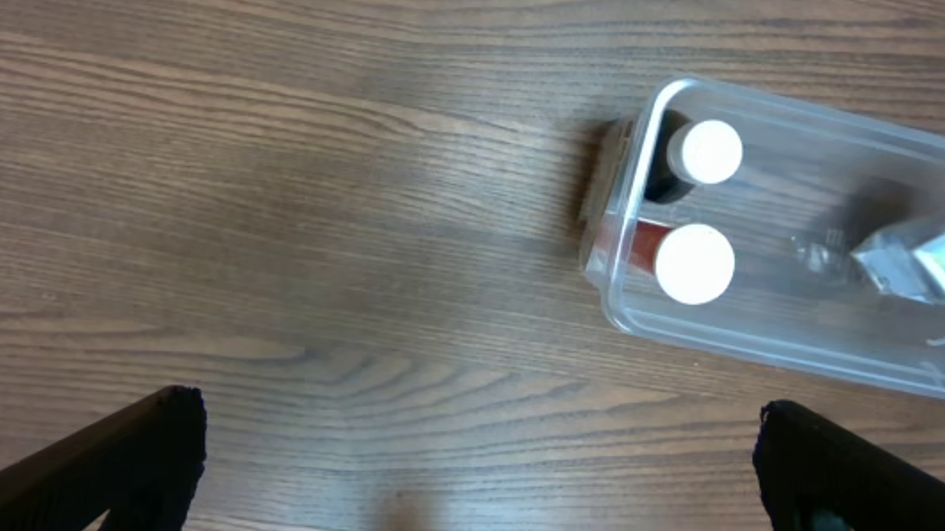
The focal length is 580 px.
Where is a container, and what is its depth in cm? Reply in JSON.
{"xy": [842, 175], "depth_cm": 39.9}
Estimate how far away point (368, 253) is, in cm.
37.1
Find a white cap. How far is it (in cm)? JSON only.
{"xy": [696, 250], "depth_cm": 24.6}
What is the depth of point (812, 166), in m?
0.40
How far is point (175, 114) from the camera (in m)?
0.35
